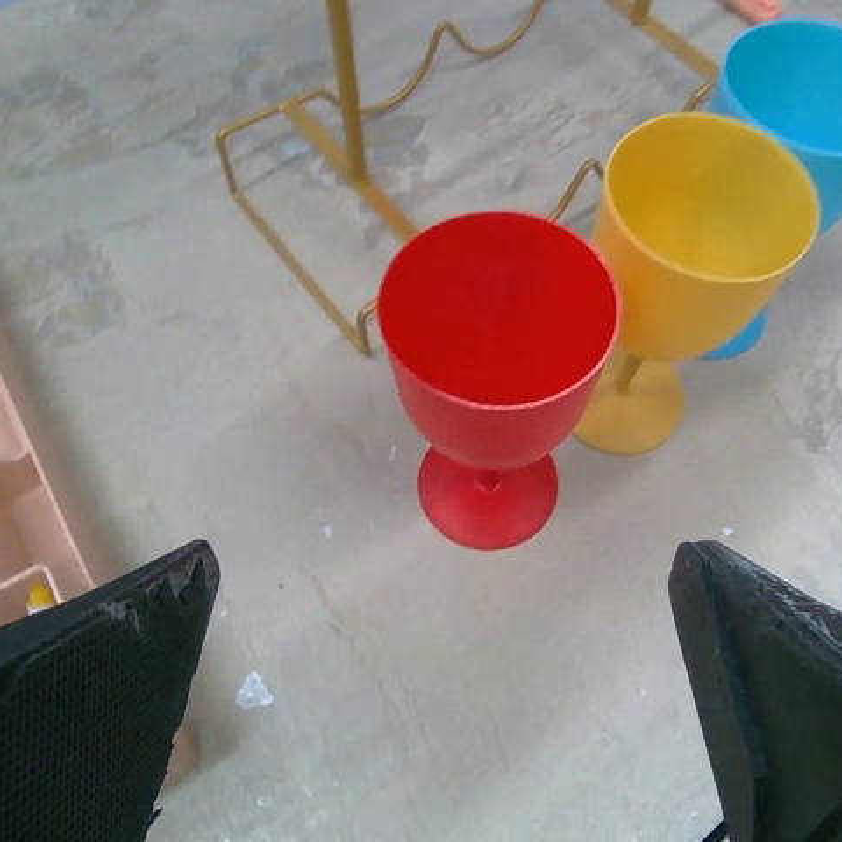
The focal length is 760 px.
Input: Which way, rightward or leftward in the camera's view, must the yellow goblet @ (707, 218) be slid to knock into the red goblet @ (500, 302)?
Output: leftward
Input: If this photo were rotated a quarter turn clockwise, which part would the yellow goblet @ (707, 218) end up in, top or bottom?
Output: bottom
